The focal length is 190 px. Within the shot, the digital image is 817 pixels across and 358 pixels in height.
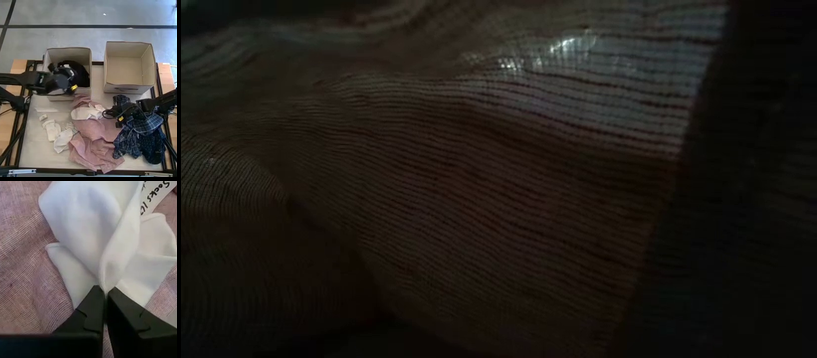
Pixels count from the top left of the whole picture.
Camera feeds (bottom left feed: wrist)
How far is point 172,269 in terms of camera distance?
0.134 m

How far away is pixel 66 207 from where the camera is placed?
0.122 m

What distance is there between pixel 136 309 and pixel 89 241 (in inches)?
2.32

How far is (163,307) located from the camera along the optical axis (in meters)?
0.134

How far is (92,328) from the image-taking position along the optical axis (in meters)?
0.061

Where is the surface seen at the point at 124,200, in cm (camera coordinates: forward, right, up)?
(12.5, 2.4, 4.6)

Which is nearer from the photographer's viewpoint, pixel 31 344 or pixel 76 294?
pixel 31 344

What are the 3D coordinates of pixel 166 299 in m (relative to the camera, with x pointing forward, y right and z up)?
(0.137, 0.056, -0.021)

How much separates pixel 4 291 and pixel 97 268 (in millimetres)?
60

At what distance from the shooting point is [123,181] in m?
0.128

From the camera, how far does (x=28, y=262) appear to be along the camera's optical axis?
126mm

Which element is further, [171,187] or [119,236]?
[171,187]

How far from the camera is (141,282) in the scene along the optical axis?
0.125 meters

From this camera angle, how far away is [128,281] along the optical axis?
12.2cm

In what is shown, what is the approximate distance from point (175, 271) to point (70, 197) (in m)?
0.089

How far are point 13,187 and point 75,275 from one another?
3.57 inches

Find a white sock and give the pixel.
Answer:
[109, 223]

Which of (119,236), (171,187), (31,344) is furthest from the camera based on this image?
(171,187)
